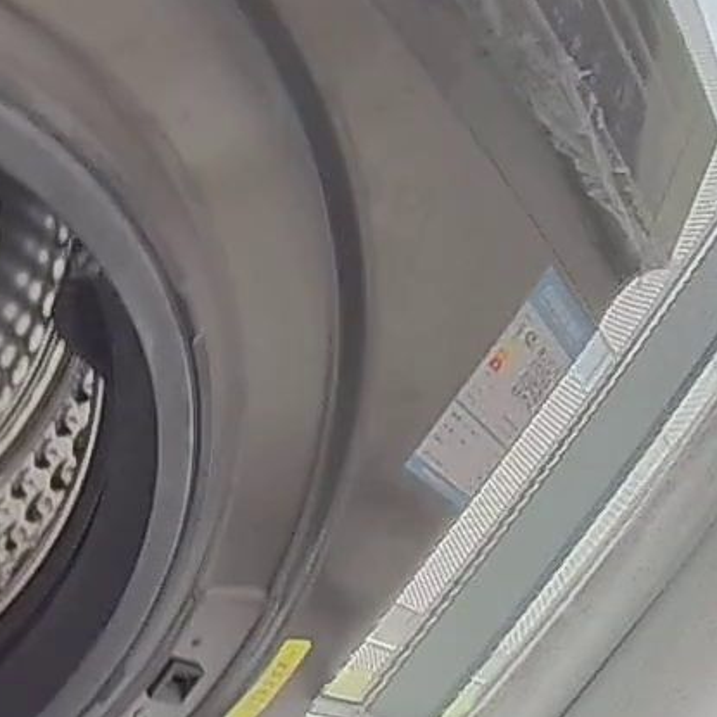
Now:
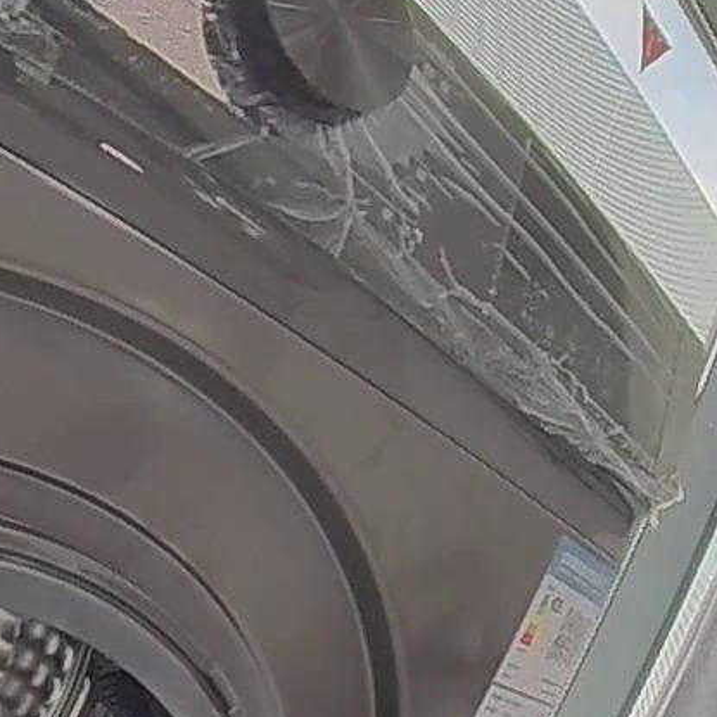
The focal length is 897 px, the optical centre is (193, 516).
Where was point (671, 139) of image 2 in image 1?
[708, 24]
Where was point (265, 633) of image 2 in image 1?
[246, 270]
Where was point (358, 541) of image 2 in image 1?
[355, 197]
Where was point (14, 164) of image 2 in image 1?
out of view
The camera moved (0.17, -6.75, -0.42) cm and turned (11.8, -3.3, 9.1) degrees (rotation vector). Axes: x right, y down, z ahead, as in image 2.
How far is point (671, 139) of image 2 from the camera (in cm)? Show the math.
In image 1: (708, 24)
Lens distortion: too large to triangulate
Depth ≈ 163.4 cm
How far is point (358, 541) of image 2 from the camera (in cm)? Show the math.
In image 1: (355, 197)
Lens distortion: too large to triangulate
Depth ≈ 32.4 cm
